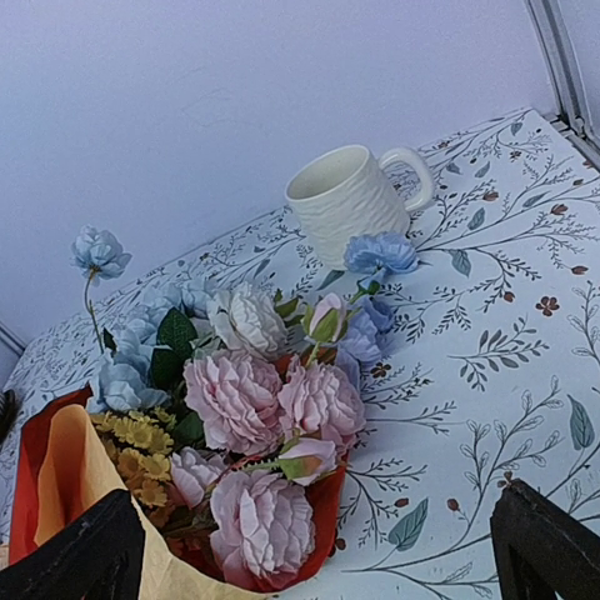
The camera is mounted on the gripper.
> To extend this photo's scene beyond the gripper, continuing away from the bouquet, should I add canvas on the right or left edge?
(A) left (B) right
B
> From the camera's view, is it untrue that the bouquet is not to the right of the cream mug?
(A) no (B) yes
A
